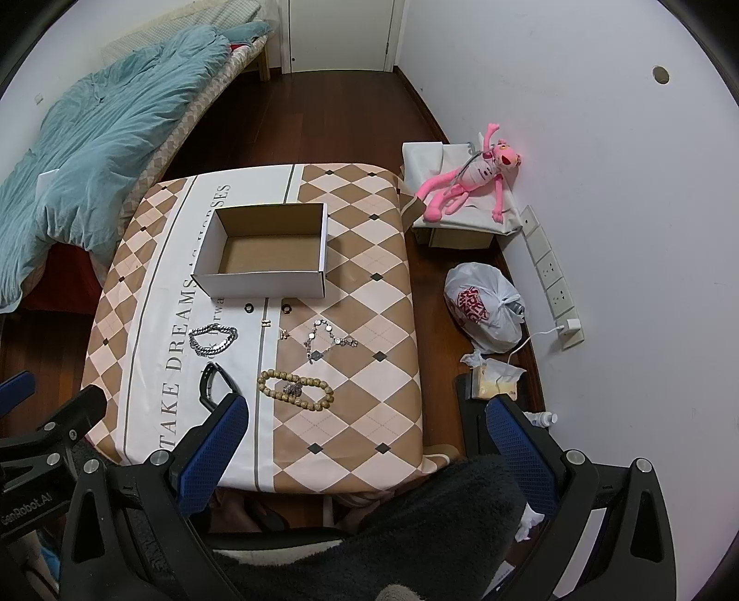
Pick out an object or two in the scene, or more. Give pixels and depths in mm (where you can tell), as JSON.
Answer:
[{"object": "empty white cardboard box", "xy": [266, 251], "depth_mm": 425}, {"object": "pink plush toy", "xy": [467, 182], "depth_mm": 845}, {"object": "black band", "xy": [214, 384]}, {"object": "white plastic bag", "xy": [485, 307], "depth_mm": 719}, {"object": "power strip", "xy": [552, 277], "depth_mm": 683}, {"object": "silver charm bracelet", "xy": [326, 341]}]

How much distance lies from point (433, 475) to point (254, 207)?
473 millimetres

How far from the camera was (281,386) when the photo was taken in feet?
1.144

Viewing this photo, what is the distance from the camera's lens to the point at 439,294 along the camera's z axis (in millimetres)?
929

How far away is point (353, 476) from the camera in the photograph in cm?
31.2

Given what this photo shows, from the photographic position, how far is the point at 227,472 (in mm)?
294

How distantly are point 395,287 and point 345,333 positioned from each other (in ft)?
0.336

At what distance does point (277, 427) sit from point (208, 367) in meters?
0.126

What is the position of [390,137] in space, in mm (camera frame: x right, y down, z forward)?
(123, -954, 1317)

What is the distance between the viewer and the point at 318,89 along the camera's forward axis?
5.067ft

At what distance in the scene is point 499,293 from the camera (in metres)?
0.760

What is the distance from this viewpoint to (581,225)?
1.766 ft

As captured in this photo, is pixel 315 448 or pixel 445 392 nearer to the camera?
pixel 315 448

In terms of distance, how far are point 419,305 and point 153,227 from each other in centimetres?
77.8

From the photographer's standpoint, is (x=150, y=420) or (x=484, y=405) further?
(x=484, y=405)

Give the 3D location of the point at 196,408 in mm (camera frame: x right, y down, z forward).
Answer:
(-233, 128, 321)

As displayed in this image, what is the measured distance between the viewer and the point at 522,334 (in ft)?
2.760

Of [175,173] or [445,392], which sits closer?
[445,392]
